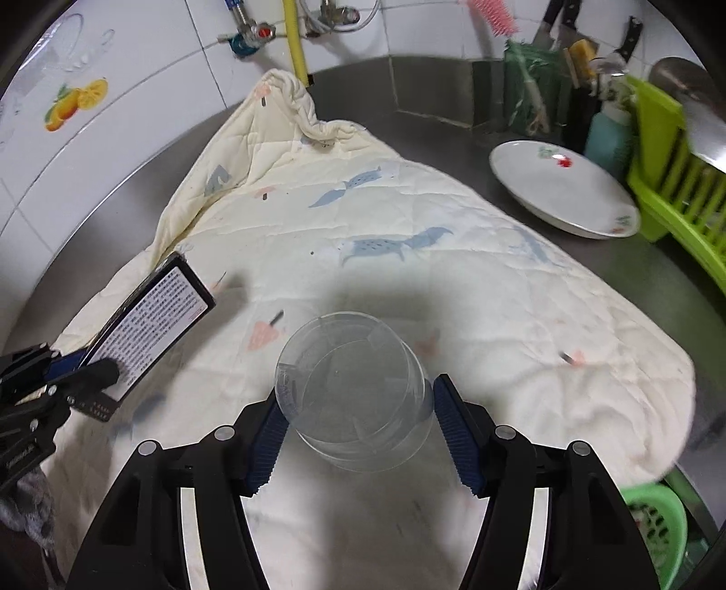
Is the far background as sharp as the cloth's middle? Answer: No, slightly blurrier
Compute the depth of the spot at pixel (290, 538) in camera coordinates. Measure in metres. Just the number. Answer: 0.12
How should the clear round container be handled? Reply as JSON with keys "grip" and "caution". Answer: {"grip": "hold it gently from both sides", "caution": "avoid squeezing hard, as it may crack or deform"}
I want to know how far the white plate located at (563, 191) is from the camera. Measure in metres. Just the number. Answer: 0.24
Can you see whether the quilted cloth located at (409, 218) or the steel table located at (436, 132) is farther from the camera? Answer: steel table
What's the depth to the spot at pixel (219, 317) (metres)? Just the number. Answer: 0.22
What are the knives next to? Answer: The knives are next to a green container holding a pink-bristled brush.
